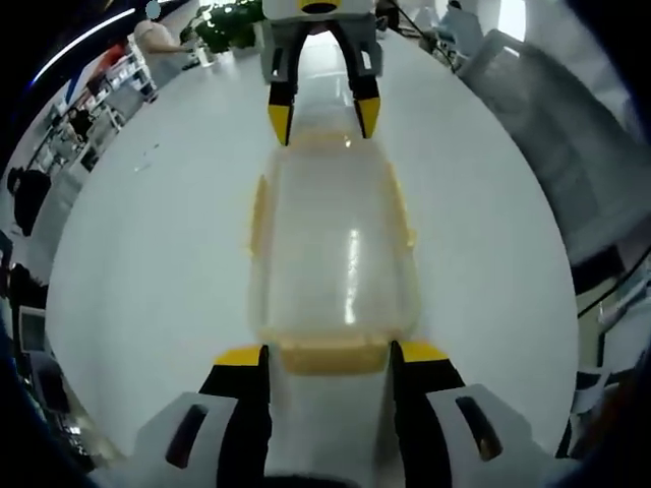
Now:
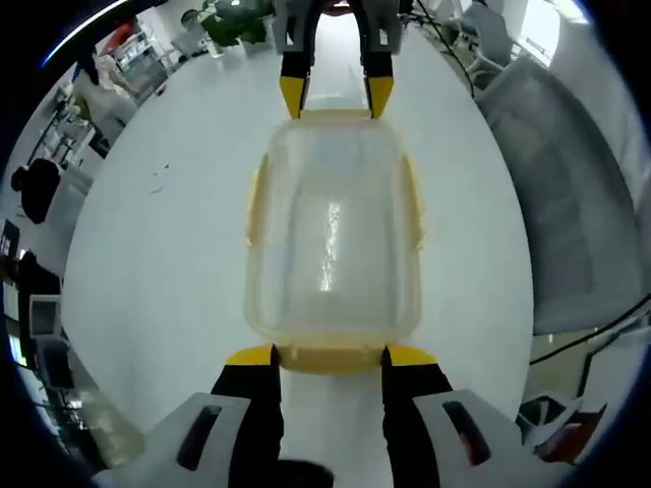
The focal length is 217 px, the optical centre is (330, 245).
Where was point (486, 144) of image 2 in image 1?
[473, 101]
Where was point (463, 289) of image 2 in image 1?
[489, 208]
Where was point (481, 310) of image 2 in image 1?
[514, 231]
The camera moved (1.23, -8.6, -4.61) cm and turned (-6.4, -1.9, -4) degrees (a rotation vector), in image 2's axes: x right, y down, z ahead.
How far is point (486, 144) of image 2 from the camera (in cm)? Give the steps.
Same point in image 1: (473, 101)
Lens distortion: too large to triangulate
Estimated depth ≈ 25.2 cm
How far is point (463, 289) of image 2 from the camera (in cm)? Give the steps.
Same point in image 1: (489, 208)
Lens distortion: too large to triangulate
Estimated depth ≈ 19.4 cm
